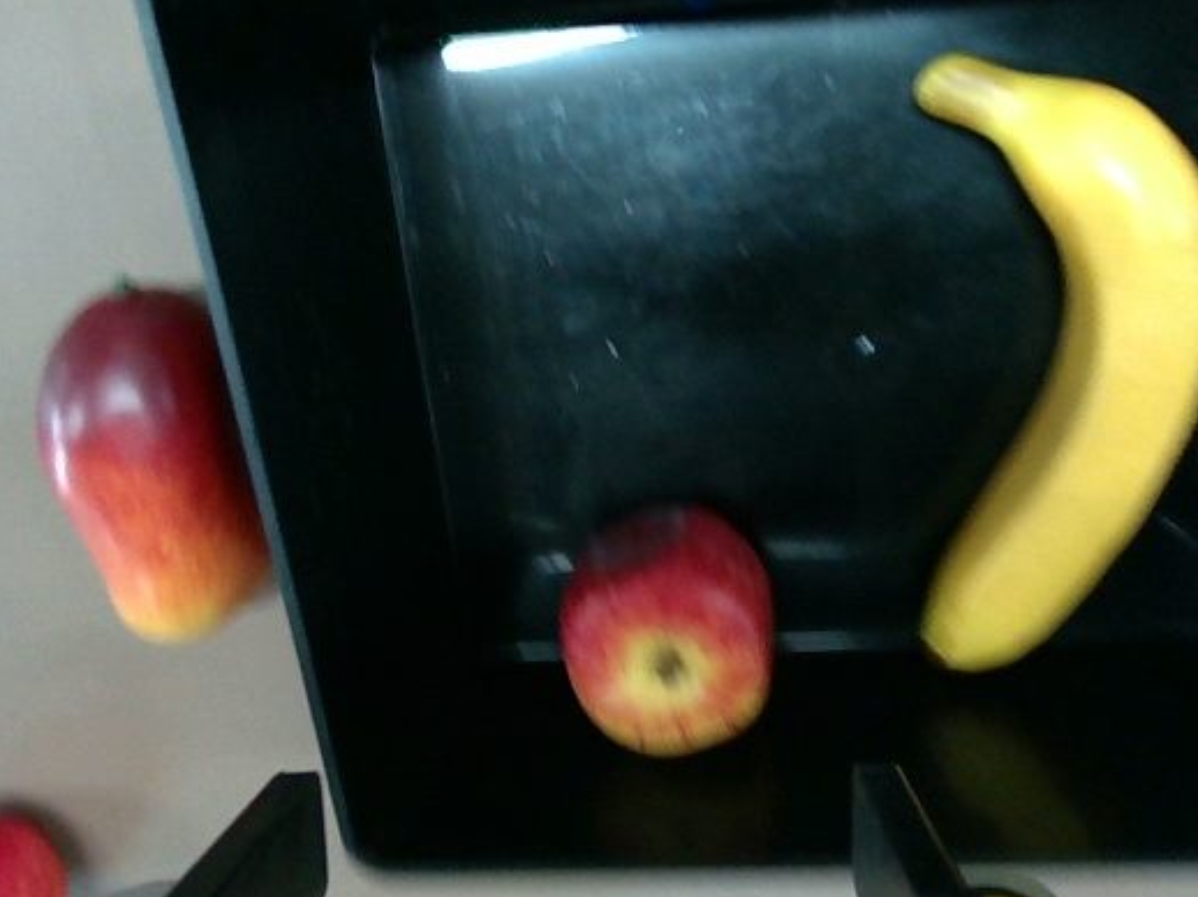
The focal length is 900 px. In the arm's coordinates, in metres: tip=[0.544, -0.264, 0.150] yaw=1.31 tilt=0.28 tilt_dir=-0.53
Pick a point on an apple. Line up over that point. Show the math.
Apple: at (667, 602)
Going straight down, the gripper lands at: (653, 468)
Gap right in the image ≈ 0.008 m
Gap up in the image ≈ -0.018 m
Image right, in the arm's axes = (cos(yaw), sin(yaw)) = (cos(1.31), sin(1.31)) = (0.258, 0.966)
Image up, in the arm's axes = (-sin(yaw), cos(yaw)) = (-0.966, 0.258)
Move = gap right × image right + gap up × image up = 0.008 × (0.258, 0.966) + (-0.018) × (-0.966, 0.258) = (0.019, 0.003) m
Target = tip + move = (0.544, -0.264) + (0.019, 0.003) = (0.563, -0.261) m
Length of the move = √(0.019² + 0.003²) = 0.019 m
Lined up before the move (within 0.02 m)? 0.019 < 0.02, so yes
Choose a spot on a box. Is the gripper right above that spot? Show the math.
Box: at (588, 225)
Going straight down, the gripper lands at: (653, 468)
Gap right in the image ≈ -0.019 m
Gap up in the image ≈ 0.083 m
Image right, in the arm's axes = (cos(yaw), sin(yaw)) = (cos(1.31), sin(1.31)) = (0.258, 0.966)
Image up, in the arm's axes = (-sin(yaw), cos(yaw)) = (-0.966, 0.258)
Move = gap right × image right + gap up × image up = -0.019 × (0.258, 0.966) + 0.083 × (-0.966, 0.258) = (-0.085, 0.003) m
Target = tip + move = (0.544, -0.264) + (-0.085, 0.003) = (0.459, -0.261) m
Length of the move = √((-0.085)² + 0.003²) = 0.085 m
Lined up (within 0.02 m)? 0.085 ≥ 0.02, so no
